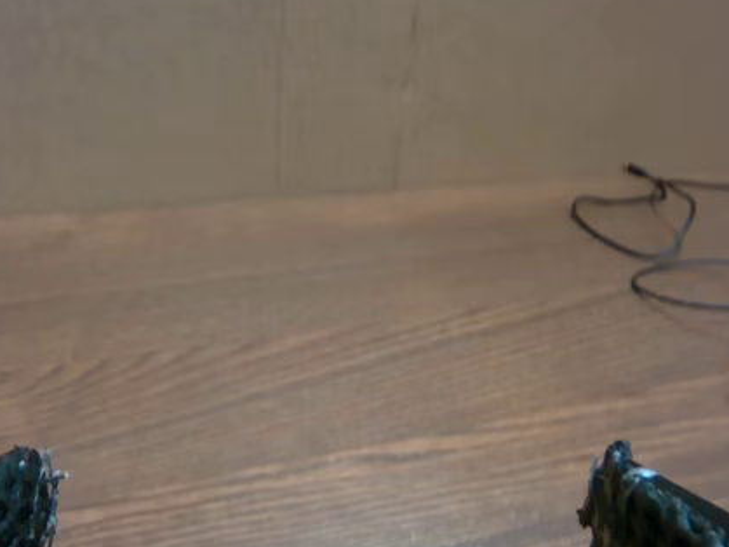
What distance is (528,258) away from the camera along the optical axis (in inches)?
22.48

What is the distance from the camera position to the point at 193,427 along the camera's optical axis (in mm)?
344

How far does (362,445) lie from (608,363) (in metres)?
0.210

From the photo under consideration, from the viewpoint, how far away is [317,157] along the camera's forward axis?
0.644m

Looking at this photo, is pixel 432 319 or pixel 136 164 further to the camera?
pixel 136 164

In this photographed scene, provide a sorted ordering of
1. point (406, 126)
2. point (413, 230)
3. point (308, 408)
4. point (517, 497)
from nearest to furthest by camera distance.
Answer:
point (517, 497) → point (308, 408) → point (413, 230) → point (406, 126)

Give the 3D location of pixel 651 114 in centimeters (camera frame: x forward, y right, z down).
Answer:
(78.4, 38.4, -21.4)

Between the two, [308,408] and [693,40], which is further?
[693,40]

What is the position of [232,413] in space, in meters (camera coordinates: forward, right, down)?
(0.357, -0.085, 0.090)

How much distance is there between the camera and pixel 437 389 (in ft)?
1.299

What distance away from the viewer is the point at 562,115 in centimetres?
73.5

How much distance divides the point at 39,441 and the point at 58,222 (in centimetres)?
30.1

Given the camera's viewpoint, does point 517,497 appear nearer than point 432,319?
Yes

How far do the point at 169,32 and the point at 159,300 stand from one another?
26.3cm

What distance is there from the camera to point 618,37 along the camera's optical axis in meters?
0.705

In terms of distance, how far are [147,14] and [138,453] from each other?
1.320ft

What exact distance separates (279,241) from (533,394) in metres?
0.281

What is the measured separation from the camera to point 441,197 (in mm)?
683

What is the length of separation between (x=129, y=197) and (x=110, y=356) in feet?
0.831

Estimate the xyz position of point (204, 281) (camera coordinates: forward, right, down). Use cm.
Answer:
(48.7, -14.0, 0.7)

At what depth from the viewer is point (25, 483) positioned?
0.278ft

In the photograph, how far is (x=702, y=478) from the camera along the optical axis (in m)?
0.351

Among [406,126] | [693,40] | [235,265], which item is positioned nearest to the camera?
[235,265]
